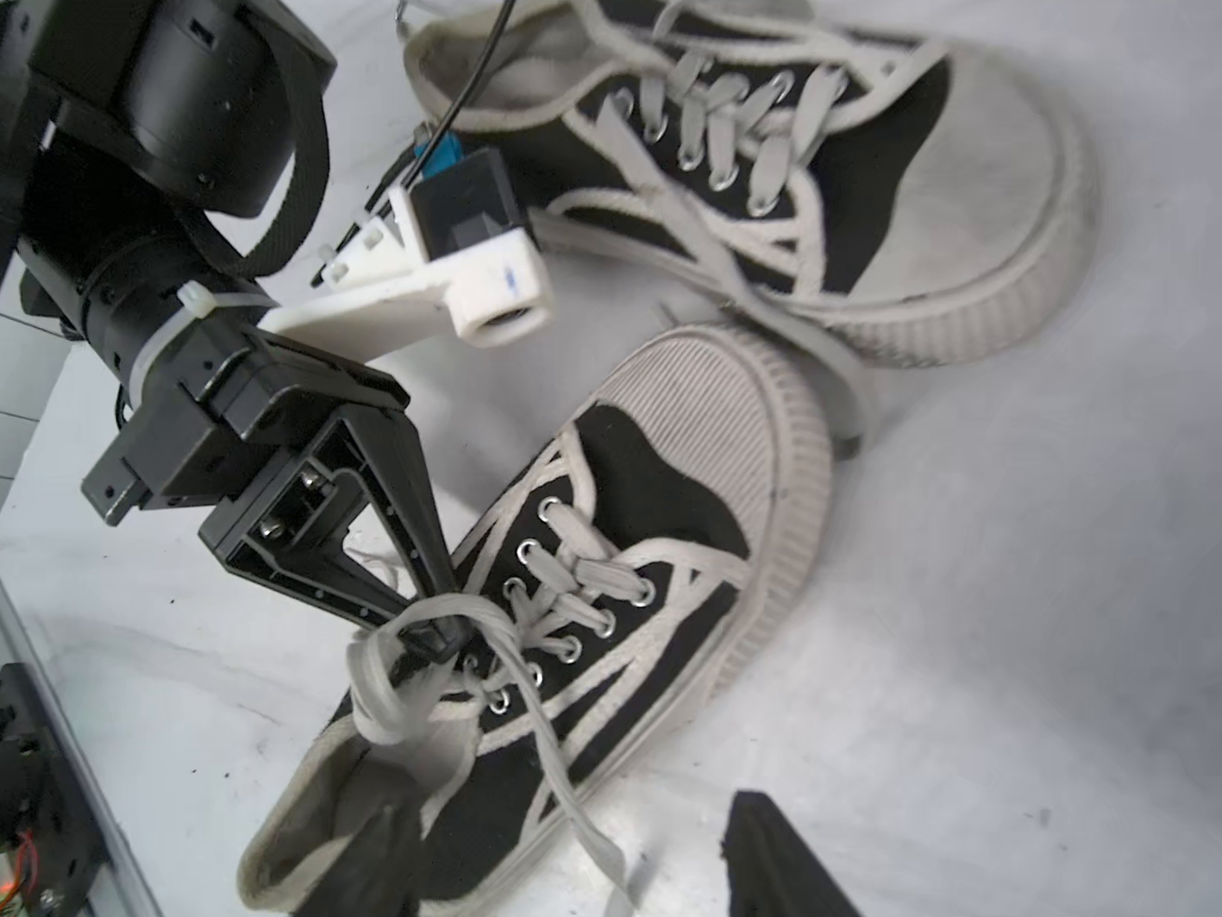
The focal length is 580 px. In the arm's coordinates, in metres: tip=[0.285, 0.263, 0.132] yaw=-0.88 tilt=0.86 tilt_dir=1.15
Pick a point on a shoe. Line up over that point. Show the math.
Shoe: at (860, 164)
Going straight down, the gripper lands at: (737, 748)
Offset right in the picture ≈ 0.058 m
Offset up in the picture ≈ 0.161 m
Picture right, in the arm's axes = (cos(yaw), sin(yaw)) = (cos(-0.88), sin(-0.88)) = (0.637, -0.771)
Picture up, in the arm's axes = (-sin(yaw), cos(yaw)) = (0.771, 0.637)
Move = offset right · picture right + offset up · picture up = 0.058 · (0.637, -0.771) + 0.161 · (0.771, 0.637) = (0.161, 0.058) m
New position = tip + move = (0.285, 0.263) + (0.161, 0.058) = (0.446, 0.321) m
Distance to move = √(0.161² + 0.058²) = 0.171 m
Lined up already (within 0.02 m)? 0.171 ≥ 0.02, so no
